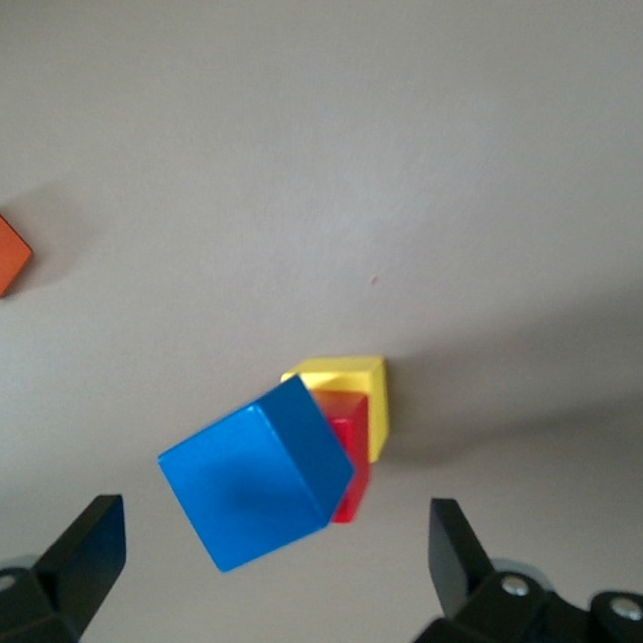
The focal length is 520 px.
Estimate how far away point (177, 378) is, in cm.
35.4
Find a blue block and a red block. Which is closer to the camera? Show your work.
Blue block: at (257, 481), depth ≈ 17.4 cm
Red block: at (344, 409), depth ≈ 22.9 cm
Compare the depths: 17.4 < 22.9
Answer: blue block
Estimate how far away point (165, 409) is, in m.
0.36
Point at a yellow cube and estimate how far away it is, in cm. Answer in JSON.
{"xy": [359, 374], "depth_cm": 26.9}
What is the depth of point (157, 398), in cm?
36.0
